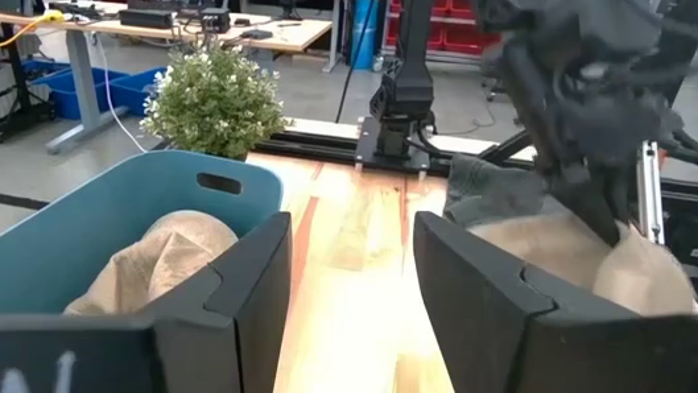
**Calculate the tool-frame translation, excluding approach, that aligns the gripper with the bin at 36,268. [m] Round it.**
0.26 m to the left / 0.16 m down

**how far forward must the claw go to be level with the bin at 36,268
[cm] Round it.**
22 cm

